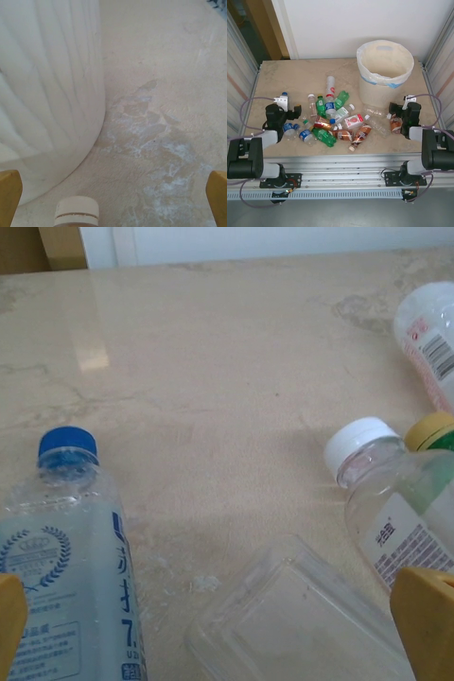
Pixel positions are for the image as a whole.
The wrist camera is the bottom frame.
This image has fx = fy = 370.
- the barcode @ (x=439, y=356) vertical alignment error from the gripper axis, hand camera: 0.018 metres up
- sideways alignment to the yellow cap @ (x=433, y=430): 0.132 metres right
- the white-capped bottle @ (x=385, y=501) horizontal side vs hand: right
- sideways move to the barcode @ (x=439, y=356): 0.169 metres right
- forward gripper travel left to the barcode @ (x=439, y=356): 0.199 metres
